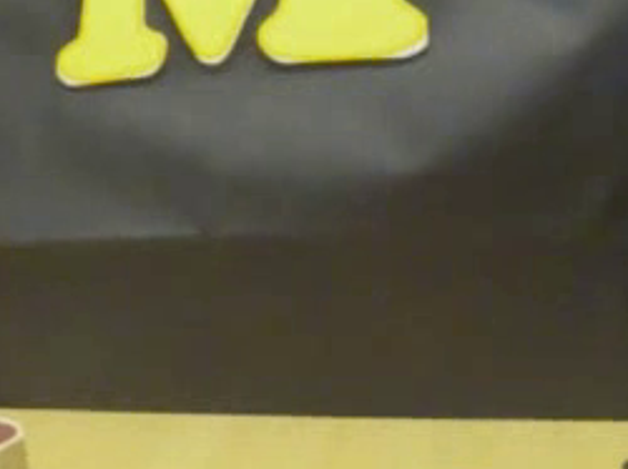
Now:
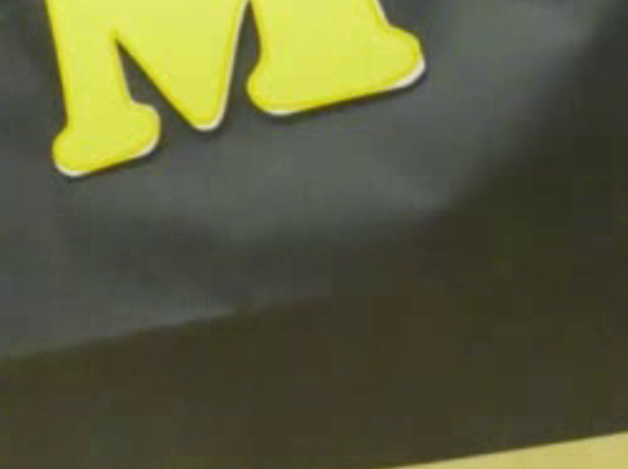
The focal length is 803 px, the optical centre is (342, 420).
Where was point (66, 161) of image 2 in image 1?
[67, 71]
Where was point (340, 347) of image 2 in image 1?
[286, 290]
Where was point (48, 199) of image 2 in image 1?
[41, 102]
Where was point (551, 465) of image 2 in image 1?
[464, 430]
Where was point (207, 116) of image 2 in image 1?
[213, 52]
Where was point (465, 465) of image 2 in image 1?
[381, 420]
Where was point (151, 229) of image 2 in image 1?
[135, 146]
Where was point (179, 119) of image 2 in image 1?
[186, 50]
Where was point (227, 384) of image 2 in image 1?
[168, 309]
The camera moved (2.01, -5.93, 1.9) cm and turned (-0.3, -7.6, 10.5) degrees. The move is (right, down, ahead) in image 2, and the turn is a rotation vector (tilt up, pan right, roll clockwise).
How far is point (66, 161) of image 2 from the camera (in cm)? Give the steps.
Match in image 1: (67, 71)
Lens distortion: too large to triangulate
Estimated depth ≈ 68.7 cm
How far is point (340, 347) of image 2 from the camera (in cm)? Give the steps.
Match in image 1: (286, 290)
Lens distortion: too large to triangulate
Estimated depth ≈ 66.1 cm
